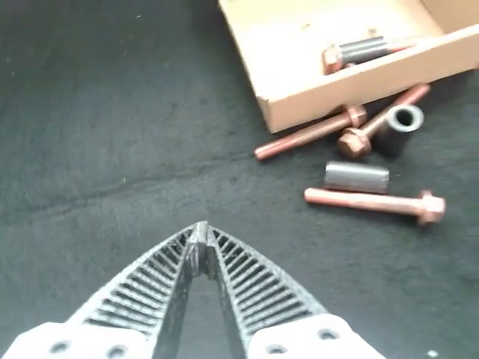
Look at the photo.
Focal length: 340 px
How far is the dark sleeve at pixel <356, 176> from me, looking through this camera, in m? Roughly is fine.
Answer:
0.20 metres from the camera.
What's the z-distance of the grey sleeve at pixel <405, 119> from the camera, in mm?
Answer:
Roughly 198 millimetres.
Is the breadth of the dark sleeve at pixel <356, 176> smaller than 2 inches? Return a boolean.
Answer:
true
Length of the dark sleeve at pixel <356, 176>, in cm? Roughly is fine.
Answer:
It's about 4 centimetres long.
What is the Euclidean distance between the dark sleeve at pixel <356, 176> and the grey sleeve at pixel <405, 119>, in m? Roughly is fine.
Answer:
roughly 0.04 metres
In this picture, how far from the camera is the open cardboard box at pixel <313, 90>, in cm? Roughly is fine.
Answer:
The depth is 20 centimetres.
